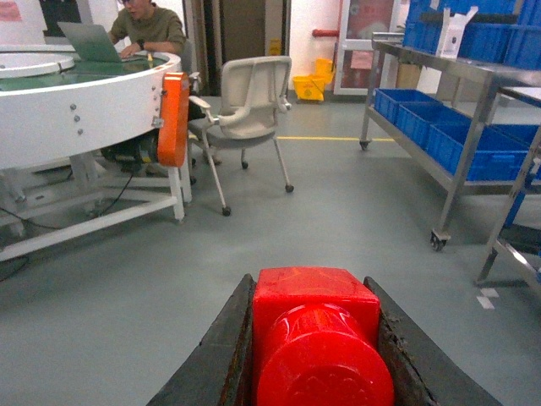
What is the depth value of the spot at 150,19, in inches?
88.6

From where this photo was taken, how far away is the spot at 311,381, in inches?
2.5

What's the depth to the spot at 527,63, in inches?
60.4

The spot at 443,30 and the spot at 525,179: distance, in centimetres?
103.0

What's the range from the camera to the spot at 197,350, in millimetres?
69

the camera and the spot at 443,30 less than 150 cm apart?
No.

